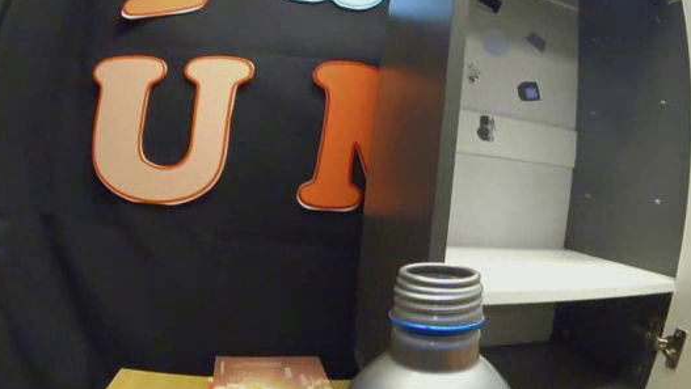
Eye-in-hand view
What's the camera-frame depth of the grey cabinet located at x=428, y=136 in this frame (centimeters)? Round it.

around 39 cm

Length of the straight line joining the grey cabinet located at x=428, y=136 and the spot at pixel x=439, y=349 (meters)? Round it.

around 0.31 m

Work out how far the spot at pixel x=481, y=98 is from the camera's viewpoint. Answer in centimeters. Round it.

around 67 cm

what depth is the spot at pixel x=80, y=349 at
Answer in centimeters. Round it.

around 75 cm

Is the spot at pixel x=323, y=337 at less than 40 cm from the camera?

no

